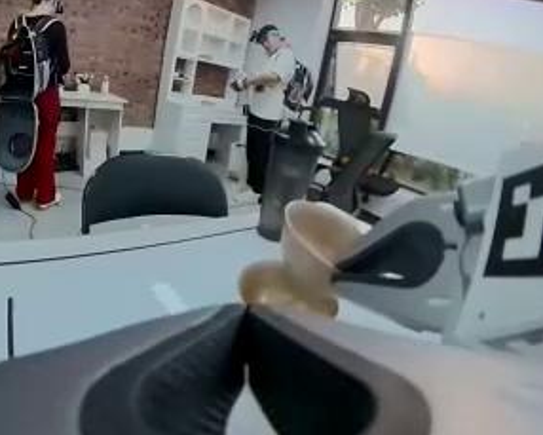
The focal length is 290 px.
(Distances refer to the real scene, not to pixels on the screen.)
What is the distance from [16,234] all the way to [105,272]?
1.73 meters

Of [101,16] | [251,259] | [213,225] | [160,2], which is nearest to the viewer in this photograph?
[251,259]

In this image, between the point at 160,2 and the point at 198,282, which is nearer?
the point at 198,282

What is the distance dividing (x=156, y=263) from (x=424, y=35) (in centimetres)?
336.9

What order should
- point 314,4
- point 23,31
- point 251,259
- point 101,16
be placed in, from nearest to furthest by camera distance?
point 251,259
point 23,31
point 101,16
point 314,4

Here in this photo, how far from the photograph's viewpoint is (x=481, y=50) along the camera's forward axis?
7.157 ft

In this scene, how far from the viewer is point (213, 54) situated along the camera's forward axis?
3018mm

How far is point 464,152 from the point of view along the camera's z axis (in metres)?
2.56

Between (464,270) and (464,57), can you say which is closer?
(464,270)

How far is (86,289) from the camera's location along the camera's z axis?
0.30 meters

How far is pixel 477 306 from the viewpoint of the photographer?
0.11 metres

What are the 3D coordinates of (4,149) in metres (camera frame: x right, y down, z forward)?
(-1.602, -0.346, 1.273)

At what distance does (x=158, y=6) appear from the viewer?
2472 mm

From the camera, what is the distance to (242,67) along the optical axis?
3.42 meters

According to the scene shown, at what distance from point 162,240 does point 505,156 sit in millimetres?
435

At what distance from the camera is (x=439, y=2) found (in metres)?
2.27

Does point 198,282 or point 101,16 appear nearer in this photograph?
point 198,282

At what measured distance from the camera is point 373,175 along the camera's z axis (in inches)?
101.93

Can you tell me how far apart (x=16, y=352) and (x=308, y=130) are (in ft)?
1.56

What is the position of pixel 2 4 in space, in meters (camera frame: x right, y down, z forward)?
(-2.330, -1.751, 1.411)

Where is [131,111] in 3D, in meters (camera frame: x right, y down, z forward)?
(-1.591, -1.182, 2.870)

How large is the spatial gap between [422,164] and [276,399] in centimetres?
323.8

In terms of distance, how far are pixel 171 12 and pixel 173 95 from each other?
0.99 metres
